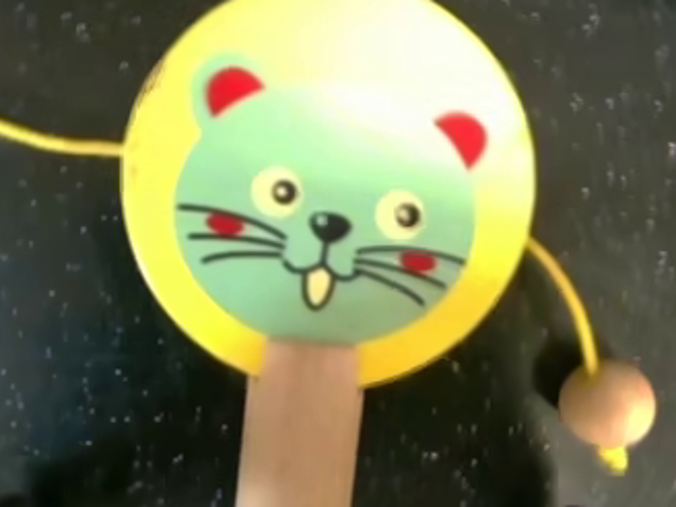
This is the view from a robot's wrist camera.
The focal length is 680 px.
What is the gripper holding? Nothing visible; no gripper is in view
Give me the depth of the spot at pixel (627,343). Give it in millimetres. Digits only. 104
Can you tell how far the rattle drum seen at (326,174) is from the camera in millimetres? Digits only. 87
At what distance from the camera does the spot at pixel (341,425) appear in millimetres? Digits only. 87
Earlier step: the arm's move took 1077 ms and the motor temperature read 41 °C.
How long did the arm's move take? The arm's move took 1077 ms.
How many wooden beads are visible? One
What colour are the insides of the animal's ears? Red
